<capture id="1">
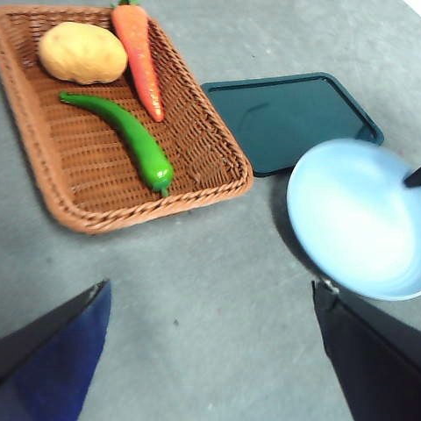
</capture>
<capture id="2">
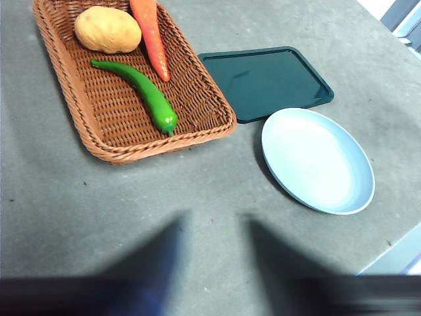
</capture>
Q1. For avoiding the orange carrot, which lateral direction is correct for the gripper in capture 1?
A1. Right.

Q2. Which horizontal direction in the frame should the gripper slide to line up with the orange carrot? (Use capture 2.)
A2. Left.

